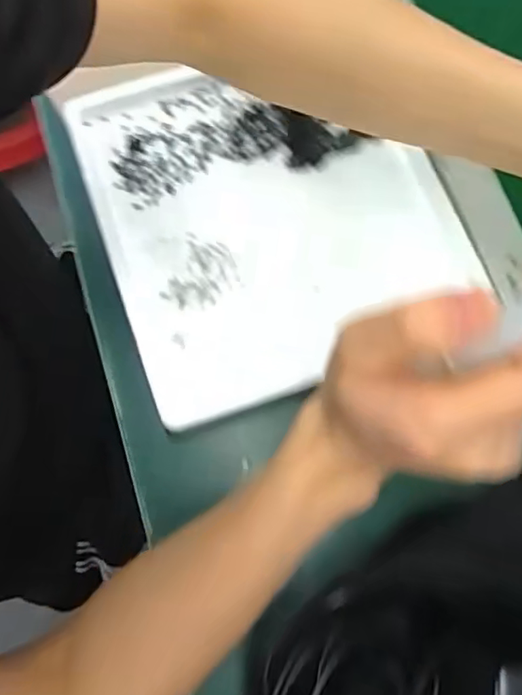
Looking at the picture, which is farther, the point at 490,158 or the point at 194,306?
the point at 194,306

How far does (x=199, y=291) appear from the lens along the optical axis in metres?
0.390

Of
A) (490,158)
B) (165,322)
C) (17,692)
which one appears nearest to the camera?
(17,692)

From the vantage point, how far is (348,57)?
0.298 meters

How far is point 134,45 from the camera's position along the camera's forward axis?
308 mm

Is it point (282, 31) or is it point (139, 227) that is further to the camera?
point (139, 227)

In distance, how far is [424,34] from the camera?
0.288m

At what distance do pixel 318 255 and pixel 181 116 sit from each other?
6.26 inches

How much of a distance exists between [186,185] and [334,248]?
12.3cm

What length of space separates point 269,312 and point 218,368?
0.185ft

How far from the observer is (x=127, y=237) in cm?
40.0

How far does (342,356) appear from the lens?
0.222 metres

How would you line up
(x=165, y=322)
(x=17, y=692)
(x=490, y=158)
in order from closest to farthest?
1. (x=17, y=692)
2. (x=490, y=158)
3. (x=165, y=322)

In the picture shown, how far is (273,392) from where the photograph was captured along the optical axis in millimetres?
363

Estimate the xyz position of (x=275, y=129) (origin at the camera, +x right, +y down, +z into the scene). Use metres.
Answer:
(0.012, -0.172, 0.426)

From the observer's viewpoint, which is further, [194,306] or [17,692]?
[194,306]

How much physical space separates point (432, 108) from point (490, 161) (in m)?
0.048

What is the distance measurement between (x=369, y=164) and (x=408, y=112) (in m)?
0.110

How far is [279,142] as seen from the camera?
1.386ft

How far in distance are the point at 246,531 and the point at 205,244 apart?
0.210 metres

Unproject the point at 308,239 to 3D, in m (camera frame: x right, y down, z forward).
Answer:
(0.035, -0.081, 0.402)

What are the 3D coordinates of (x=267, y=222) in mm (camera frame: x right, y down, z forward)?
(5, -94, 406)

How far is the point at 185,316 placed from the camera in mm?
384
